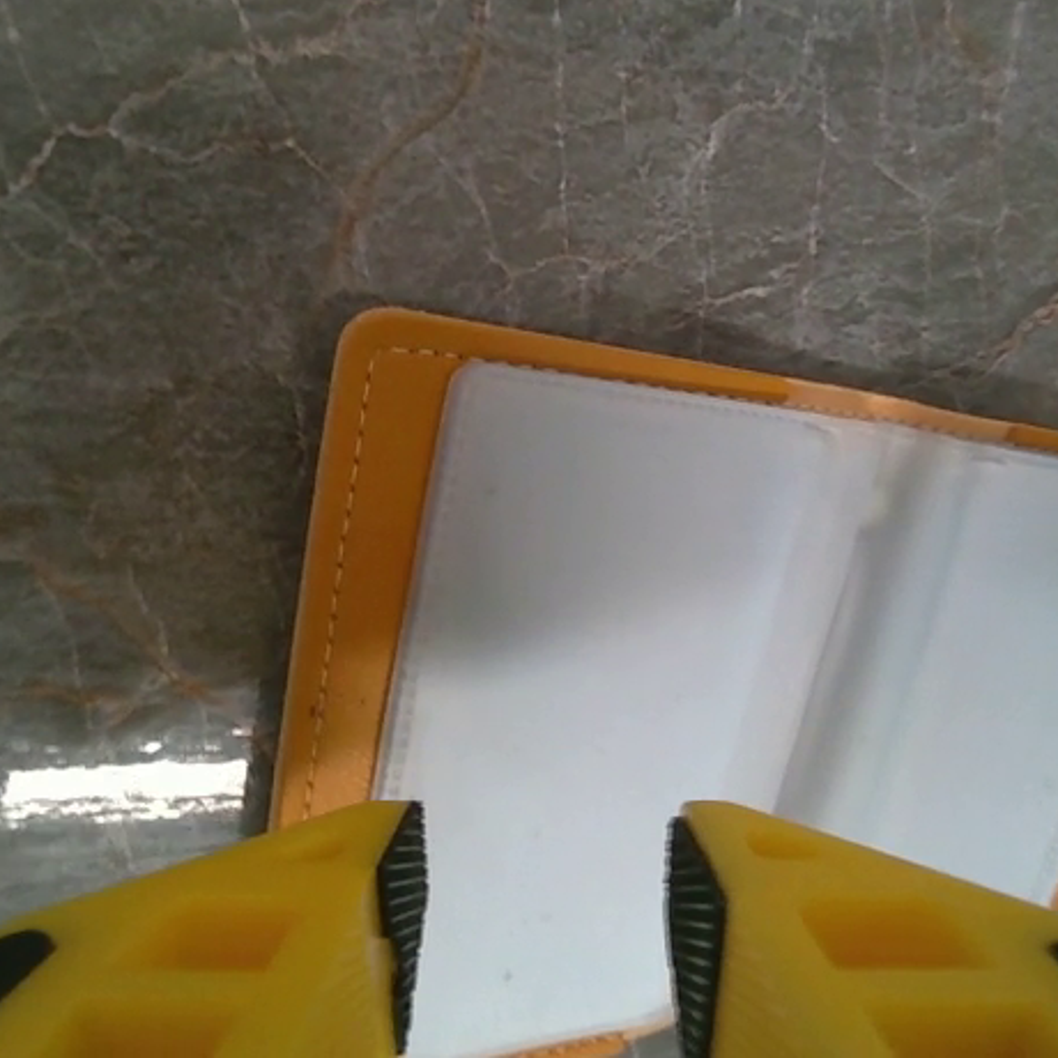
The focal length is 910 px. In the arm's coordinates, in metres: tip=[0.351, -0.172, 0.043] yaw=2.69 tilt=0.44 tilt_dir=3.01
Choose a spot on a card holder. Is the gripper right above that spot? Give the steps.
Card holder: pixel (615, 622)
Going straight down, the gripper lands at: (477, 741)
Offset right in the image ≈ 0.018 m
Offset up in the image ≈ 0.012 m
Image right, in the arm's axes = (cos(yaw), sin(yaw)) = (cos(2.69), sin(2.69)) = (-0.900, 0.436)
Image up, in the arm's axes = (-sin(yaw), cos(yaw)) = (-0.436, -0.900)
Move = offset right × image right + offset up × image up = 0.018 × (-0.900, 0.436) + 0.012 × (-0.436, -0.900) = (-0.021, -0.003) m
Target = tip + move = (0.351, -0.172) + (-0.021, -0.003) = (0.330, -0.175) m
Distance to move = √((-0.021)² + (-0.003)²) = 0.021 m
Lined up (within 0.02 m)? 0.021 ≥ 0.02, so no
